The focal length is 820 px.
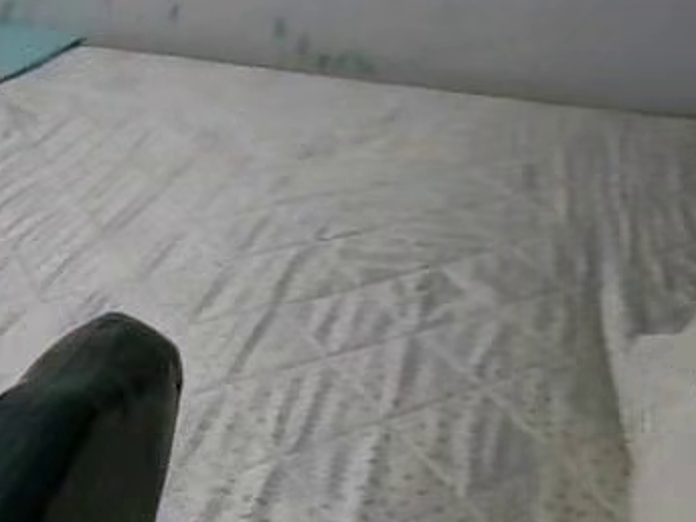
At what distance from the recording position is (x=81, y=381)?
7.7 cm

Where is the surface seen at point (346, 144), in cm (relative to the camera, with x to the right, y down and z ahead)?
(0.1, -15.0, 108.7)

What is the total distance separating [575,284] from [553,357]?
0.125m

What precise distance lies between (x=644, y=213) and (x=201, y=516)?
2.063 ft

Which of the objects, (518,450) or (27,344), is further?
(27,344)

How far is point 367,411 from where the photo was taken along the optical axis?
0.654 meters

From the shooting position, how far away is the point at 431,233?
897 mm

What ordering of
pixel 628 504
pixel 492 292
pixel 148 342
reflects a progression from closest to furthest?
pixel 148 342, pixel 628 504, pixel 492 292

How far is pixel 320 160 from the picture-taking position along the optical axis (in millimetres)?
1043

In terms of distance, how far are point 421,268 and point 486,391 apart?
19.1 cm

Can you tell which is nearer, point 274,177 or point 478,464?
point 478,464

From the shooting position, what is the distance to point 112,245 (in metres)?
0.861

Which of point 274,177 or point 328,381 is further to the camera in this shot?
point 274,177

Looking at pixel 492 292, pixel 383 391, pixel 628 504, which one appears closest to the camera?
pixel 628 504

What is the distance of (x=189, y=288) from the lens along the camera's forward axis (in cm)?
79.4

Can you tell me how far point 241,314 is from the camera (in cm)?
76.0

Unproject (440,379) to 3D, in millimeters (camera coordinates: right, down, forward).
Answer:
(80, 102, 691)

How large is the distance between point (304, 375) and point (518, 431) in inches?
7.24

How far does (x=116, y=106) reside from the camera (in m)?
1.189

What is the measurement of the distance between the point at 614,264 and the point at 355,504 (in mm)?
426

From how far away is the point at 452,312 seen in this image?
0.773m

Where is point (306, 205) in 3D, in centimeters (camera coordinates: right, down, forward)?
(-4.5, -6.1, 94.3)
